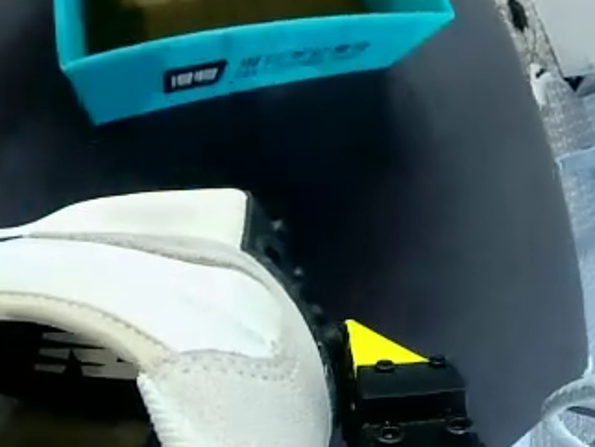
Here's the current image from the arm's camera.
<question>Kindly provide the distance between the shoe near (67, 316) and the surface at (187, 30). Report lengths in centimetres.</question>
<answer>I'd say 40.1 cm.</answer>
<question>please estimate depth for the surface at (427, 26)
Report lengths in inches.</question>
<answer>The camera is 13.8 in from the surface at (427, 26).</answer>
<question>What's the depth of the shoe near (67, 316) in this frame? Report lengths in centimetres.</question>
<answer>About 6.5 cm from the camera.</answer>
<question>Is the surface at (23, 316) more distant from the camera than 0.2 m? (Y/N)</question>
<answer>N</answer>
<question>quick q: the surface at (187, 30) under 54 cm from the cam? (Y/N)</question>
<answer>Y</answer>
